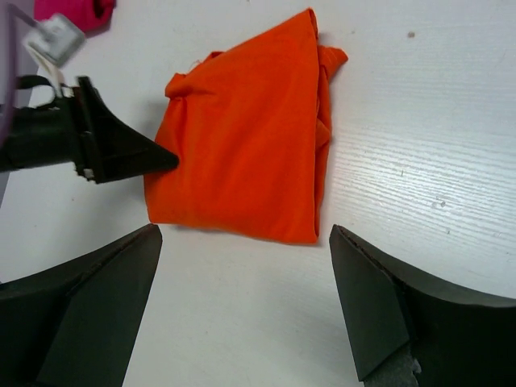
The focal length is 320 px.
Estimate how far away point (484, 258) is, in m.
0.24
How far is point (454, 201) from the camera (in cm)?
25.1
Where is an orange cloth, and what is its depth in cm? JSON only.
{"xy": [246, 125], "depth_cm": 31.9}
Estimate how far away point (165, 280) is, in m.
0.39
